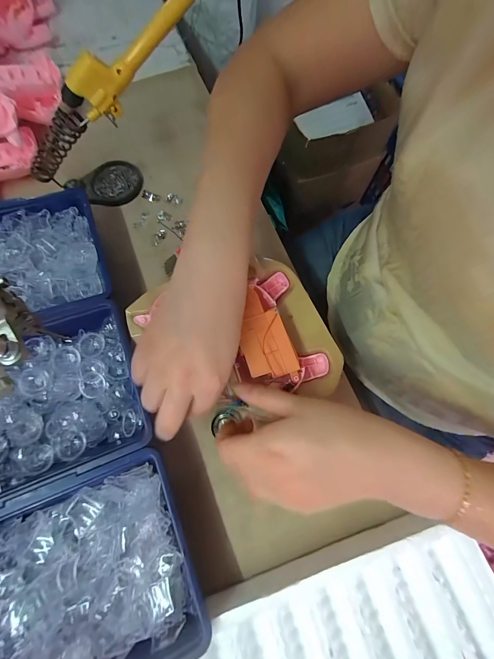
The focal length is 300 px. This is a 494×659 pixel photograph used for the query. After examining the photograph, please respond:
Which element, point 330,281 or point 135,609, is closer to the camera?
point 135,609

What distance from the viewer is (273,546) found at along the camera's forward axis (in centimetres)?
29.7

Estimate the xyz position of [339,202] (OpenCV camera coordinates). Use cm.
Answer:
(28.4, -39.8, 90.6)

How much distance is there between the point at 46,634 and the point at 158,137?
51.2cm

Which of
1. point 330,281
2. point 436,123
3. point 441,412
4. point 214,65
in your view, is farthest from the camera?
point 214,65

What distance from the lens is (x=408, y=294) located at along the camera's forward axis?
287mm

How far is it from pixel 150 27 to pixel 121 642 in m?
0.491

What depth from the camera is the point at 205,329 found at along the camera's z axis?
0.733 ft

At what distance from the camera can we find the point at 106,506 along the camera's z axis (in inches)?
10.27

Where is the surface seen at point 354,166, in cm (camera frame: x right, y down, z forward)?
(28.1, -43.1, 76.5)

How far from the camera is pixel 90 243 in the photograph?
0.318m

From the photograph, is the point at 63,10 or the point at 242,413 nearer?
the point at 242,413

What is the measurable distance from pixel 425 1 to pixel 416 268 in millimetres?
178

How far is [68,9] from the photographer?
0.447 metres

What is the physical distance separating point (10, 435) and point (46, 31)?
23.25 inches

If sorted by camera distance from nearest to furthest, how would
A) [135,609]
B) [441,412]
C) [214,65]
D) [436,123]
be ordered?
[436,123] → [135,609] → [441,412] → [214,65]

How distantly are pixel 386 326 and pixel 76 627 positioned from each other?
0.365 m

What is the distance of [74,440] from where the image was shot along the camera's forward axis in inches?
11.23

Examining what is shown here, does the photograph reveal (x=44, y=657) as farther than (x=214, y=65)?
No

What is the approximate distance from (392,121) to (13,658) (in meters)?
0.947

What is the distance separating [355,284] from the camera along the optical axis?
36.2 centimetres

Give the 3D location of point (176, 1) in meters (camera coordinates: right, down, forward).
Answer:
(-0.062, -0.286, 0.235)

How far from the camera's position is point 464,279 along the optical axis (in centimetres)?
21.7
